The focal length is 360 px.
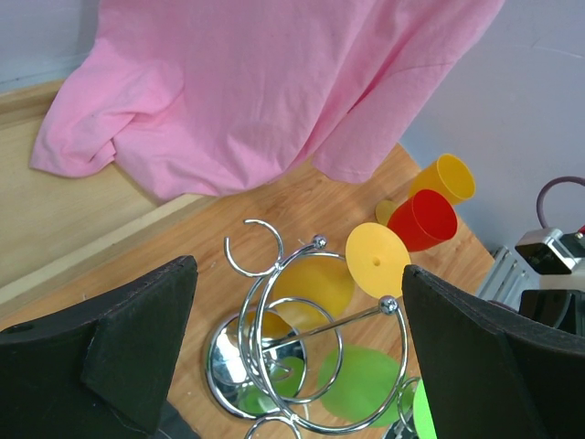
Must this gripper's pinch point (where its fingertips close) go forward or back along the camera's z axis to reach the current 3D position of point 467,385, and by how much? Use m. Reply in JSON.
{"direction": "back", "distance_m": 0.060}

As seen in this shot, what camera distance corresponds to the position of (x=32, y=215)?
43.5 cm

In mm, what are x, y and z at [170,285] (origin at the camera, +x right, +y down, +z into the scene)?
(-44, 22, 122)

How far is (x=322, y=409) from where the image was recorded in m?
0.50

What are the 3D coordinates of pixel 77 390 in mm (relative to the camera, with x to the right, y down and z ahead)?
(-45, 34, 72)

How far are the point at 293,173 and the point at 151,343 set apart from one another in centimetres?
55.5

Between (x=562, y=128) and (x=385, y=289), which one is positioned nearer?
(x=385, y=289)

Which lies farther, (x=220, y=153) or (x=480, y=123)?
(x=480, y=123)

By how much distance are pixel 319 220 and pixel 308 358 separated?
0.756 feet

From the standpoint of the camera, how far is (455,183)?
0.61 m

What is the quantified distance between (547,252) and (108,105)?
0.56 metres

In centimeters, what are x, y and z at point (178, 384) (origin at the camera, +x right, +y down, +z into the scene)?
(-14.7, 19.9, 43.6)

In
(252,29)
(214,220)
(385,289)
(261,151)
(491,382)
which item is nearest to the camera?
(491,382)

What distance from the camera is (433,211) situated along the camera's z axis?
54.8 centimetres

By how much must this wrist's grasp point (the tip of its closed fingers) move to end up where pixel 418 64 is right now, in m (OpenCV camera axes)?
(0.120, -0.175, 0.202)

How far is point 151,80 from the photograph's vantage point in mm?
517

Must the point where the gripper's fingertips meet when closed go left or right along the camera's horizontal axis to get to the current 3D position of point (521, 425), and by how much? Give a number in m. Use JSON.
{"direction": "right", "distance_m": 0.045}

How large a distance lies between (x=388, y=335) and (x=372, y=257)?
1.031 ft

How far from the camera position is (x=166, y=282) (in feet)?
0.39

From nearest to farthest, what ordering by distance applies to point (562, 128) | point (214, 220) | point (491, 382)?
point (491, 382), point (214, 220), point (562, 128)

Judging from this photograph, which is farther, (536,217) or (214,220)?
(536,217)

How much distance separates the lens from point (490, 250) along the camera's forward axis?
0.85 m

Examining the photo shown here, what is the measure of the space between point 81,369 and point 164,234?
17.80 inches

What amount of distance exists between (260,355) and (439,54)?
1.019 ft

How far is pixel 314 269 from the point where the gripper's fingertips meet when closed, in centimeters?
25.0

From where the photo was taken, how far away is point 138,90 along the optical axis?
51.0cm

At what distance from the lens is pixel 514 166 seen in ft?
2.39
